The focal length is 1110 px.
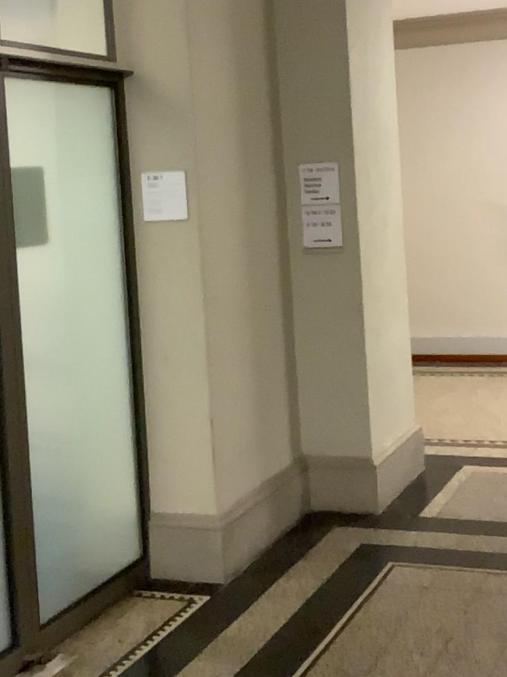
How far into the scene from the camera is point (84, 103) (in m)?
4.48

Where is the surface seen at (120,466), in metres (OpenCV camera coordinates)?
(-0.56, 0.53, 4.84)

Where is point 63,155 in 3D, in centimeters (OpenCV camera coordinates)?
(-74, -72, 435)

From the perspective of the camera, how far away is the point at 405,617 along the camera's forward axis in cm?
425

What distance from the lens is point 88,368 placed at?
4.59 meters

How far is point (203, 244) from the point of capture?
4768mm

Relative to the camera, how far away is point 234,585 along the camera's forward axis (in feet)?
15.5

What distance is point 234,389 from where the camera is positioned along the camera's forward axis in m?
4.92

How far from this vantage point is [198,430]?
15.7 feet

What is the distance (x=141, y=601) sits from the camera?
4.63m

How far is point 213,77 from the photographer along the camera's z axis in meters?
4.79
